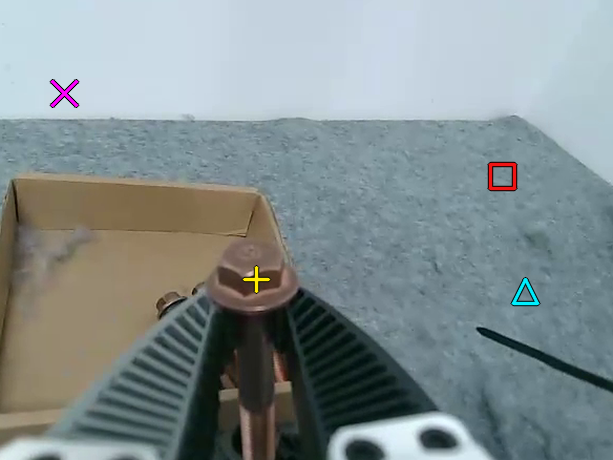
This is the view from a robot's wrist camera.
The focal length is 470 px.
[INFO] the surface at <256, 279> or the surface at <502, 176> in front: The surface at <256, 279>.
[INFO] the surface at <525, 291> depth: 41.9 cm.
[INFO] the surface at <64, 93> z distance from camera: 42.2 cm.
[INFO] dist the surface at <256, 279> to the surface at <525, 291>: 37.2 cm.
